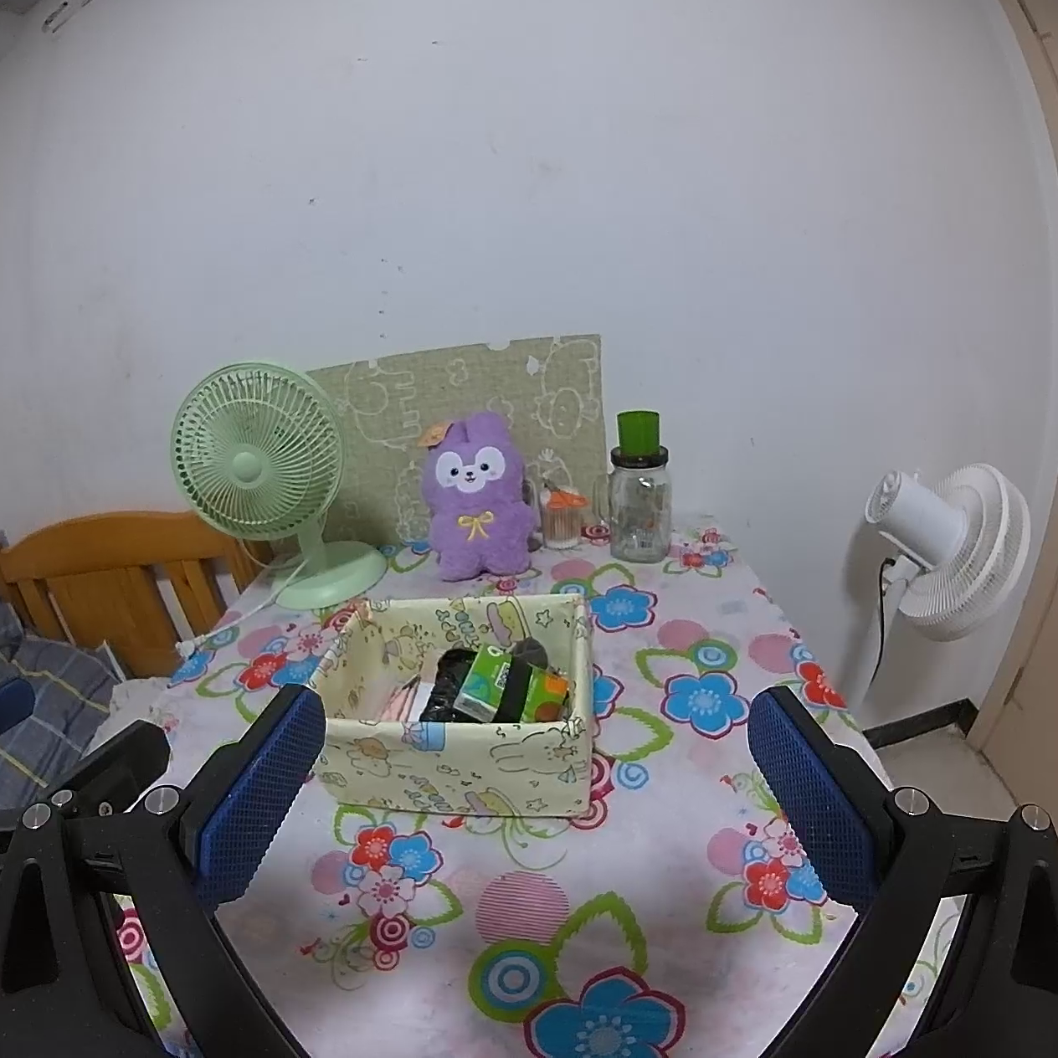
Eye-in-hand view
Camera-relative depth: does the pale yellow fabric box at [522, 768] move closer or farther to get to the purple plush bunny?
farther
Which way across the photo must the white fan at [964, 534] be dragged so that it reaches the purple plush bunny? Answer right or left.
left
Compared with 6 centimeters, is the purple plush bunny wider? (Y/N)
Y
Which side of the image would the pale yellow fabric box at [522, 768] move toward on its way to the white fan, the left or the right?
right
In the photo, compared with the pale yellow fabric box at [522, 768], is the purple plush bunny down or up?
up
